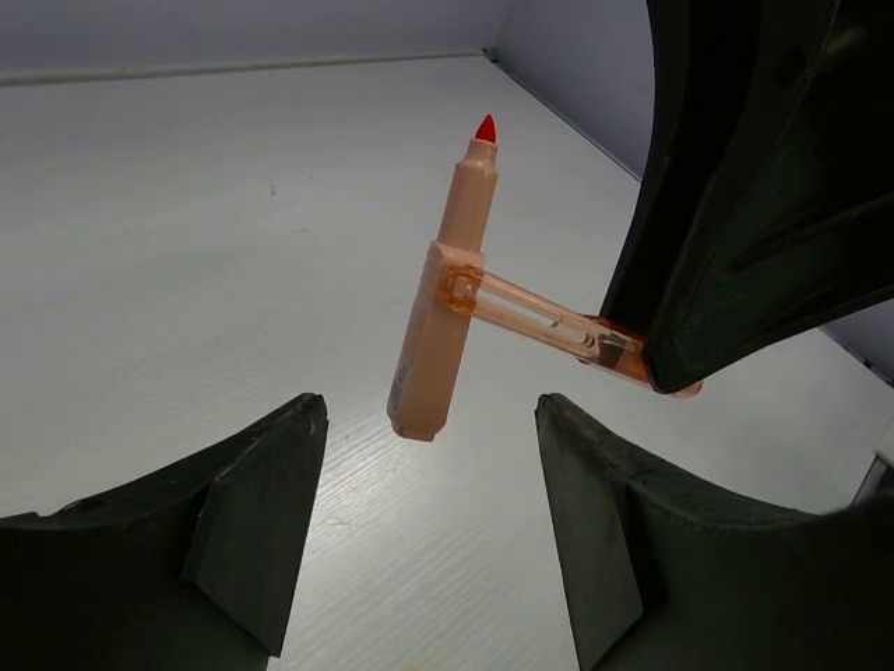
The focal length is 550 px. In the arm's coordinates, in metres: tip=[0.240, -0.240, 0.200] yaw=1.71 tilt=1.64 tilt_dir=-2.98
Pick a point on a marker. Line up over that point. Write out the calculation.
Marker: at (423, 383)
Spot straight below the gripper: (429, 402)
Offset right in the picture ≈ -0.005 m
Offset up in the picture ≈ -0.005 m, ignoring height (the point only appears above the landing spot because of the viewpoint)
Picture right, in the arm's axes = (cos(yaw), sin(yaw)) = (cos(1.71), sin(1.71)) = (-0.139, 0.990)
Picture up, in the arm's axes = (-sin(yaw), cos(yaw)) = (-0.990, -0.139)
Move = offset right * picture right + offset up * picture up = -0.005 * (-0.139, 0.990) + (-0.005) * (-0.990, -0.139) = (0.006, -0.004) m
Target = tip + move = (0.240, -0.240) + (0.006, -0.004) = (0.246, -0.244) m
Length of the move = sqrt(0.006^2 + (-0.004)^2) = 0.007 m
Lined up to begin with (within 0.02 m)? 0.007 < 0.02, so yes
